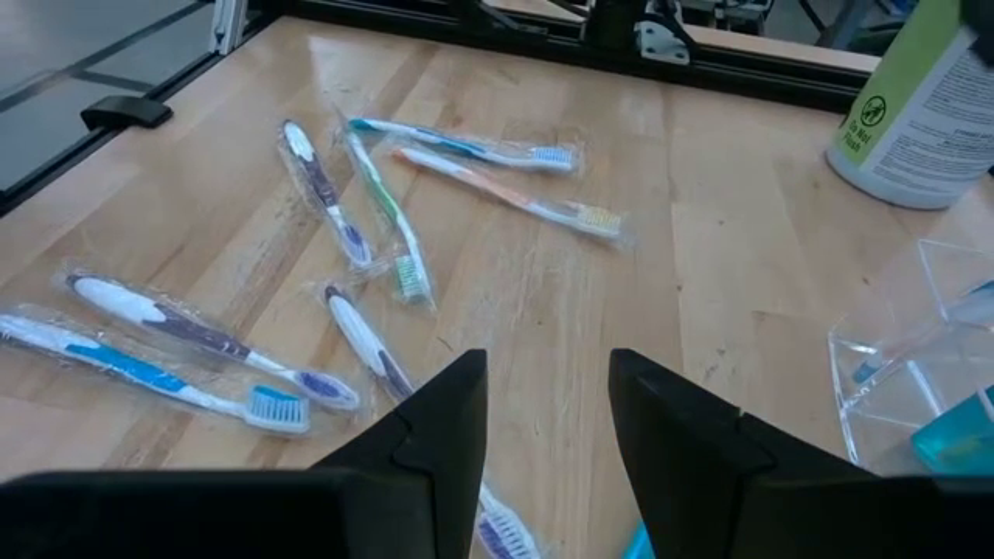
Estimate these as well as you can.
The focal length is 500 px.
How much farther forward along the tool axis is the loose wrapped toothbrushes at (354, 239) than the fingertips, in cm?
21.2
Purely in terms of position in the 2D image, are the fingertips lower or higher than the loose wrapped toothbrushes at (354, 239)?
lower
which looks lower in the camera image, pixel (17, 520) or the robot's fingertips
pixel (17, 520)
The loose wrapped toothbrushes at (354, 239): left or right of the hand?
left
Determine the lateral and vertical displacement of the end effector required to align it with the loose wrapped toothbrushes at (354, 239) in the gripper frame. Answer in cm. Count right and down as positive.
-10.2, 3.1
